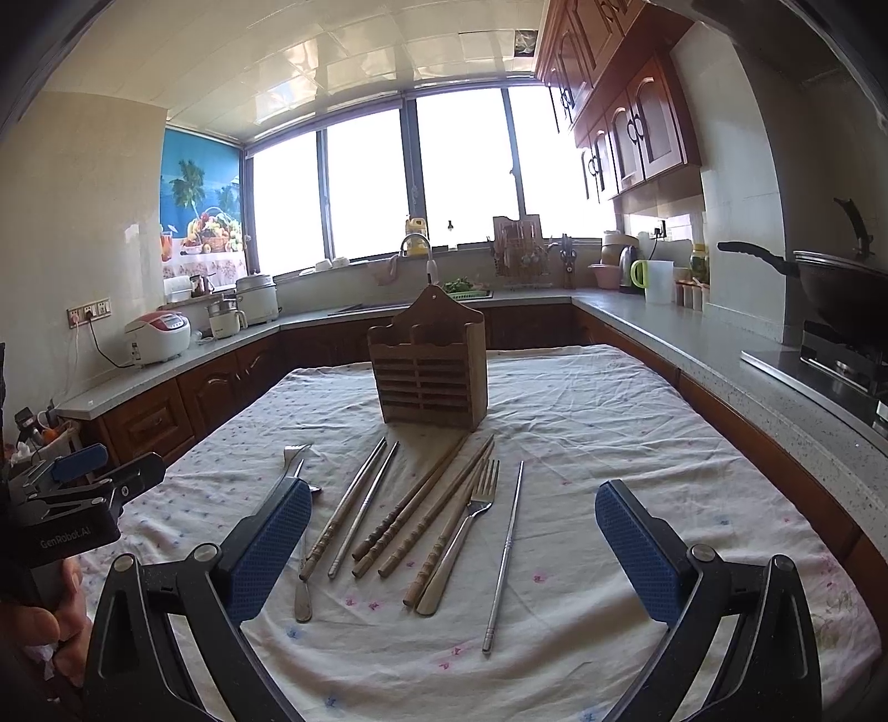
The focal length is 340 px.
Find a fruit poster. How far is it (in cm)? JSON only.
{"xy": [201, 234], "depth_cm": 163.5}
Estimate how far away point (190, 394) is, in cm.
99.2
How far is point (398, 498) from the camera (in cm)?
31.9
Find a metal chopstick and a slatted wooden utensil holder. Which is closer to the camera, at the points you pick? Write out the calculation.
Metal chopstick: pixel (506, 547), depth ≈ 24.2 cm
Slatted wooden utensil holder: pixel (430, 359), depth ≈ 43.1 cm
Comparison: 24.2 < 43.1
Closer: metal chopstick
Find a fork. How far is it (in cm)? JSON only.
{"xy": [482, 497], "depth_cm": 30.8}
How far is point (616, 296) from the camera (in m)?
1.287
